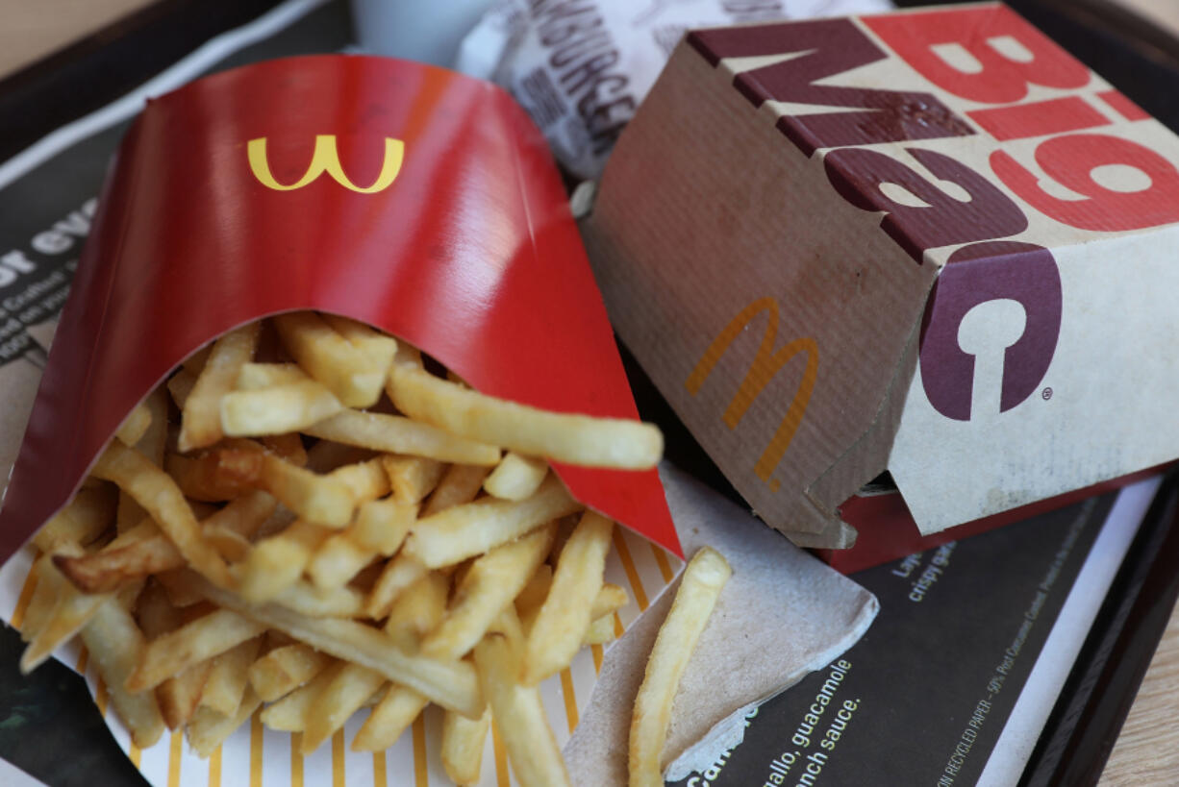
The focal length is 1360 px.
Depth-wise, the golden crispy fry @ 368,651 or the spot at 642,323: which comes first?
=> the golden crispy fry @ 368,651
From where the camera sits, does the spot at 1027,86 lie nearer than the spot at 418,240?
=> no
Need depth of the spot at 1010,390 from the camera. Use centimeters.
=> 32.6 centimeters
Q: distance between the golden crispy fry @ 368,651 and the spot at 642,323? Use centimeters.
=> 15.0 centimeters
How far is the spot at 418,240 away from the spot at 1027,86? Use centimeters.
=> 18.6 centimeters
